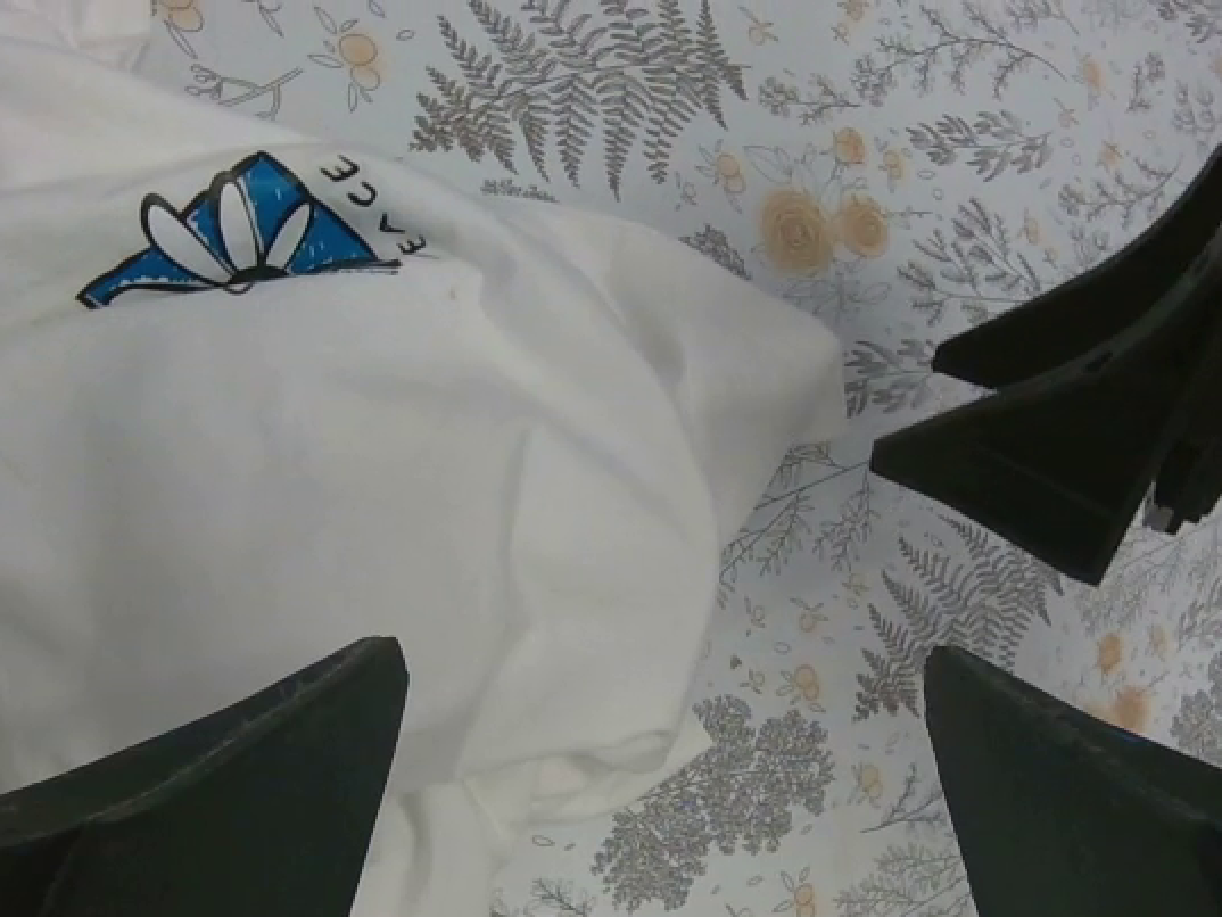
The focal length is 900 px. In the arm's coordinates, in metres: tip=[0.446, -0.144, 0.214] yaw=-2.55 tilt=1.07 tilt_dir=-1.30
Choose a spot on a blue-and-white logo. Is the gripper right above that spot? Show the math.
Blue-and-white logo: at (256, 228)
Where the gripper would land: (451, 654)
Error right in the image ≈ -0.057 m
Error up in the image ≈ 0.127 m
Image right, in the arm's axes = (cos(yaw), sin(yaw)) = (cos(-2.55), sin(-2.55)) = (-0.830, -0.558)
Image up, in the arm's axes = (-sin(yaw), cos(yaw)) = (0.558, -0.830)
Move = error right × image right + error up × image up = -0.057 × (-0.830, -0.558) + 0.127 × (0.558, -0.830) = (0.118, -0.074) m
New position = tip + move = (0.446, -0.144) + (0.118, -0.074) = (0.564, -0.218) m
Length of the move = √(0.118² + (-0.074)²) = 0.139 m
Lined up (within 0.02 m)? 0.139 ≥ 0.02, so no
